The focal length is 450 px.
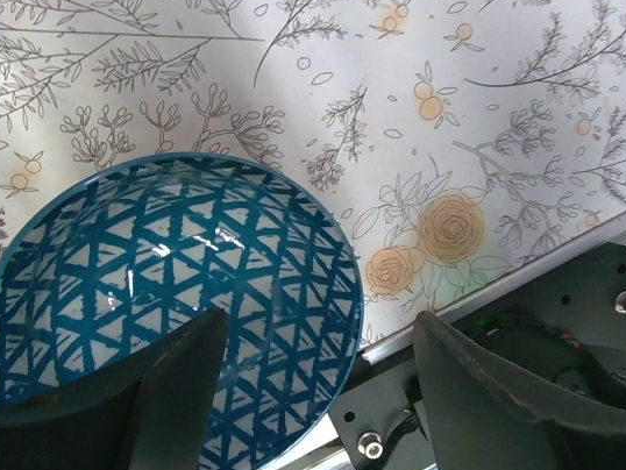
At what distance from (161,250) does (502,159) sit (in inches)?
7.21

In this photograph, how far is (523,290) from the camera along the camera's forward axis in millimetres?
258

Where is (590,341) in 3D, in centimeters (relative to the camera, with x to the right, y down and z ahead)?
(16.9, 6.5, 26.8)

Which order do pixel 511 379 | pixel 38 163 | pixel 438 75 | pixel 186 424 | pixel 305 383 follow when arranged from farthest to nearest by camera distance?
pixel 438 75 > pixel 38 163 > pixel 305 383 > pixel 186 424 > pixel 511 379

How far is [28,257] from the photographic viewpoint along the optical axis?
0.435 ft

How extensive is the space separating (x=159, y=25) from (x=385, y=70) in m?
0.11

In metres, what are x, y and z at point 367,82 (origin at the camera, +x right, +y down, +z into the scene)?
(0.027, -0.076, 0.224)

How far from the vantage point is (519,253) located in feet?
0.85

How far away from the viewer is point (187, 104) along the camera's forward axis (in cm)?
21.2

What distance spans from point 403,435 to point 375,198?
13.4 cm

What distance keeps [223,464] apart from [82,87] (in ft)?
0.56

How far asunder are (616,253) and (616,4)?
0.457 feet

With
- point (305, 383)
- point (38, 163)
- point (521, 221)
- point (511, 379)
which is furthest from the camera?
point (521, 221)

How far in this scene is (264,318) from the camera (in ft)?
0.64

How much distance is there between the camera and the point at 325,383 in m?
0.18

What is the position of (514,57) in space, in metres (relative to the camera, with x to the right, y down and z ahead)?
(0.107, -0.094, 0.235)

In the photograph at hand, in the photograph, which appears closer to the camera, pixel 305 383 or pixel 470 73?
pixel 305 383

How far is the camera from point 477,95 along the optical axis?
0.774 feet

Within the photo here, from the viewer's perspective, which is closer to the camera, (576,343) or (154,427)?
(154,427)

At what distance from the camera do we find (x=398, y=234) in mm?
243

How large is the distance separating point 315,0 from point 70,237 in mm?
152

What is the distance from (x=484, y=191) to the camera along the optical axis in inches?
9.74

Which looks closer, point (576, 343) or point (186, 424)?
point (186, 424)
